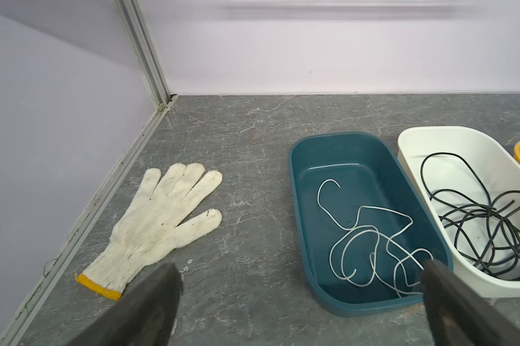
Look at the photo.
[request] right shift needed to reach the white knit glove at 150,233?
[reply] No.
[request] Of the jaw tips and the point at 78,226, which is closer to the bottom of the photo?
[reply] The jaw tips.
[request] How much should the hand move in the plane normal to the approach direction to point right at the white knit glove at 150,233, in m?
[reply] 0.205 m left; 0.182 m down.
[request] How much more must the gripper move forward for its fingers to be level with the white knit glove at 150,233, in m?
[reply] 0.196 m.
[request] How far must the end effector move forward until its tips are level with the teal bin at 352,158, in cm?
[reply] 31.4 cm.
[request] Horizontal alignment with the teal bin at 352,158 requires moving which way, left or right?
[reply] Right.
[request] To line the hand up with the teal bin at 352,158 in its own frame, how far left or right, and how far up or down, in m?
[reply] 0.107 m right; 0.137 m down.
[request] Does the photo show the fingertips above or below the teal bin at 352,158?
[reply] Below.
